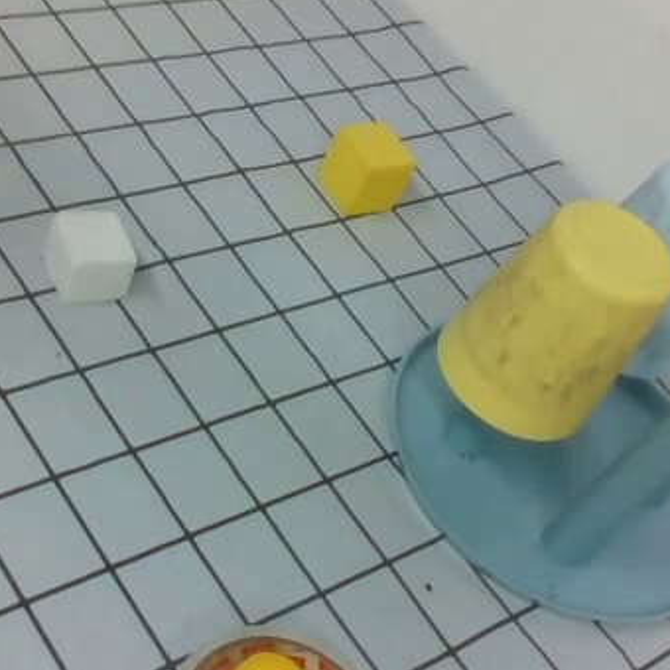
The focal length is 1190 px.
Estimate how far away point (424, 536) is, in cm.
54.6
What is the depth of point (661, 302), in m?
0.47
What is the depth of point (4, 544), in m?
0.48
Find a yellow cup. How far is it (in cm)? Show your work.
Pixel: (535, 349)
Endpoints: (477, 415), (649, 228)
Span in the image = sqrt((649 - 477)**2 + (415 - 228)**2) = 254 px
True span ~ 10.1 cm
Distance from the camera = focal length * true span / span in the image = 1190 * 10.1 / 254 = 47.3 cm
